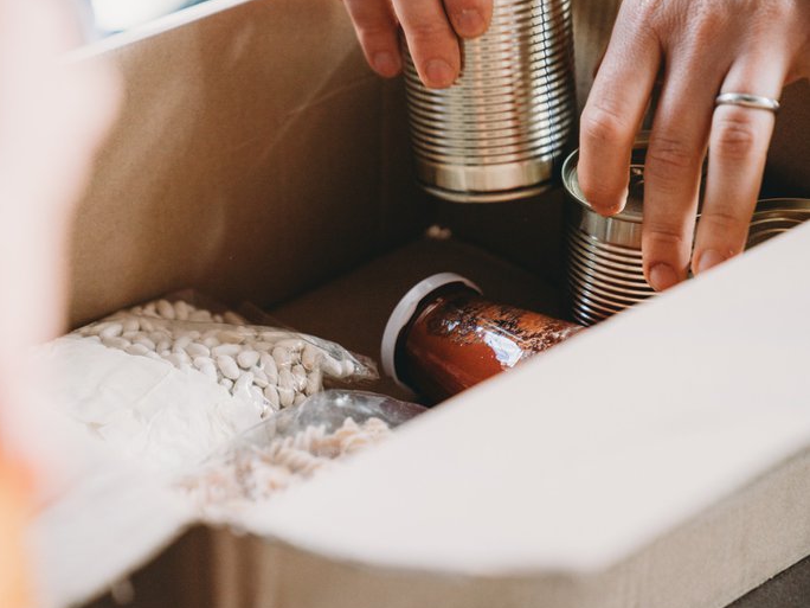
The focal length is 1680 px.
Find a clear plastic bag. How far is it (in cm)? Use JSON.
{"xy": [231, 350], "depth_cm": 72.6}
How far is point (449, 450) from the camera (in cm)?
49.1
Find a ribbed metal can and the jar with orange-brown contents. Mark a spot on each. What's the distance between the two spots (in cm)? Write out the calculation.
Ribbed metal can: at (503, 75), depth ≈ 69.7 cm
Jar with orange-brown contents: at (461, 338), depth ≈ 71.2 cm
Difference in the image plane ≈ 11.1 cm
Depth difference = 71.2 − 69.7 = 1.5 cm
Distance = √(difference in the image plane² + depth difference²) = √(11.1² + 1.5²) = 11.2 cm
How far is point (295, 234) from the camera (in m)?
0.844
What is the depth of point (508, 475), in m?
0.484
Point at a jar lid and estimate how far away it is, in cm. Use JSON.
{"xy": [410, 312], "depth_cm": 73.6}
